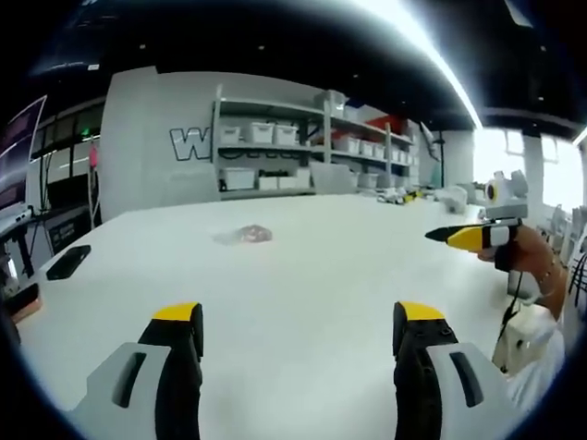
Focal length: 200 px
Query: Is the grey wall bearing large lettering at pixel 188,144 at less than 1.4 meters from the camera?
A. No
B. Yes
Result: A. No
Query: Distance of the bag at pixel 243,235 relative to the grey wall bearing large lettering at pixel 188,144?
A. 3.8 meters
B. 2.6 meters
C. 5.6 meters
D. 8.1 meters
Result: B. 2.6 meters
Query: The broad white counter at pixel 301,275 is how far from the spot at pixel 406,83?
A. 1.3 meters
B. 4.1 meters
C. 2.3 meters
Result: B. 4.1 meters
Query: Please estimate how far the spot at pixel 336,95 lies from the spot at pixel 261,88.
A. 1.2 meters
B. 0.9 meters
Result: A. 1.2 meters
Query: Is the broad white counter at pixel 301,275 nearer the camera than the bag at pixel 243,235 is?
A. No
B. Yes
Result: B. Yes
Query: closer one? the spot at pixel 261,88 / the spot at pixel 357,175
A. the spot at pixel 357,175
B. the spot at pixel 261,88
Result: B. the spot at pixel 261,88
